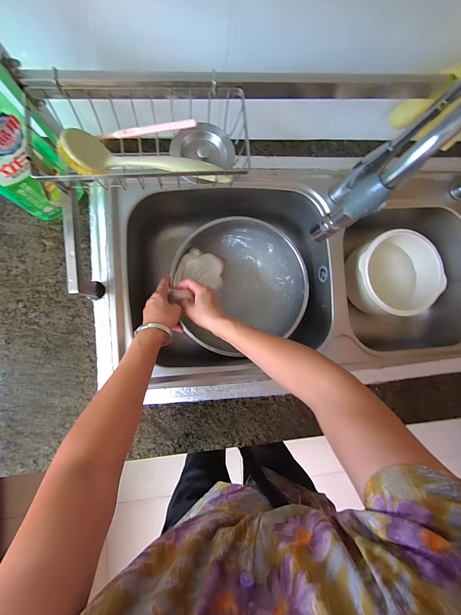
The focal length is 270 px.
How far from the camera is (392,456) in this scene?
263 mm

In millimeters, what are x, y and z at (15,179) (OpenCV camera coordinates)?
(-286, -169, 363)

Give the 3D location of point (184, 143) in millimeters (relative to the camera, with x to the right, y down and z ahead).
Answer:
(-63, -221, 368)

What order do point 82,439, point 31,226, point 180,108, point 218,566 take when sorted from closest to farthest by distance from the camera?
1. point 218,566
2. point 82,439
3. point 180,108
4. point 31,226

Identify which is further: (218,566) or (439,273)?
(439,273)

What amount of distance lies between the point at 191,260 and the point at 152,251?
110mm

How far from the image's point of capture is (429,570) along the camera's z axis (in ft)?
0.56

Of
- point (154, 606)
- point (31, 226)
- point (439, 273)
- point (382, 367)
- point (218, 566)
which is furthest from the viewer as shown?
point (439, 273)

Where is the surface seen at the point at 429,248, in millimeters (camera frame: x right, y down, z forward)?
(447, -132, 612)

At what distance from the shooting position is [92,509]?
293mm

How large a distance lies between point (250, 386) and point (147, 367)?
0.20 metres

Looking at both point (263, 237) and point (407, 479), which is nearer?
point (407, 479)

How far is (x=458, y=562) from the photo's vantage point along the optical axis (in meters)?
0.16

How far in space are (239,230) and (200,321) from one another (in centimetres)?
26.8

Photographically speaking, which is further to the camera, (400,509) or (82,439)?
(82,439)

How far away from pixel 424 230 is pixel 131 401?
74.8cm

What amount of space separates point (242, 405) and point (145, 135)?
461 mm

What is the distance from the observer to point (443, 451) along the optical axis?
161.2 cm

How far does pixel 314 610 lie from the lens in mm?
189

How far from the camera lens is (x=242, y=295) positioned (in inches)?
26.47

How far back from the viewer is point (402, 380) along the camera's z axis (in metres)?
0.55

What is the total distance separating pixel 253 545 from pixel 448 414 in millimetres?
502

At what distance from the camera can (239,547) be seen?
27.8cm
